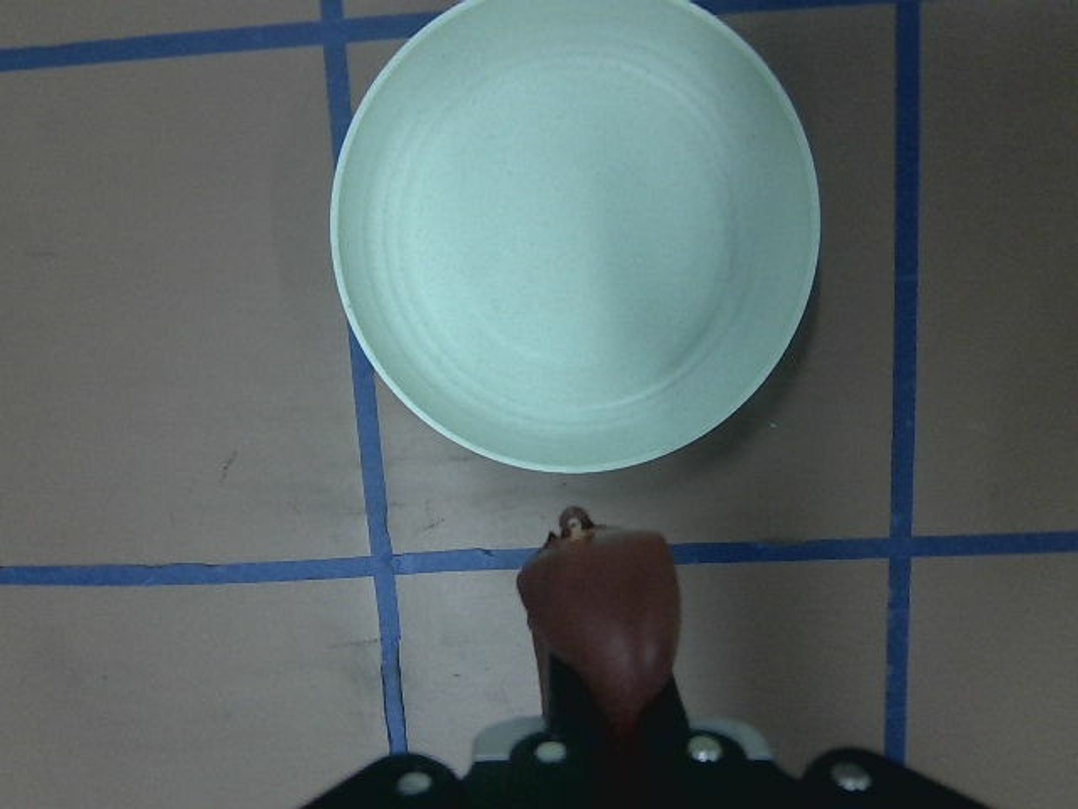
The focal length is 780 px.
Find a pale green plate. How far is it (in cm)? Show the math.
Position in the image: (575, 218)
Opposite edges: (332, 235), (817, 235)
Apparent size = 817 - 332 = 485 px
Physical size ≈ 19.7 cm
Distance from the camera = focal length × physical size / apparent size = 780 × 19.7 / 485 = 31.7 cm
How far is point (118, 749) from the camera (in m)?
0.395
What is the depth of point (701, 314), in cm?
34.0
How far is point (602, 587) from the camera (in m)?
0.135
